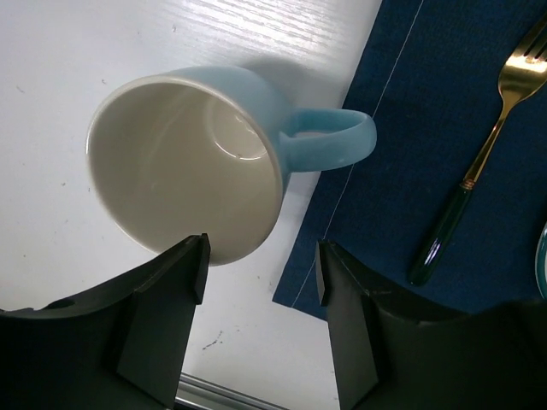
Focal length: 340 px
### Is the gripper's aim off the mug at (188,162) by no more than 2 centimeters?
no

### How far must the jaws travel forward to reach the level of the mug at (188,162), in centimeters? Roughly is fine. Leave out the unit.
6

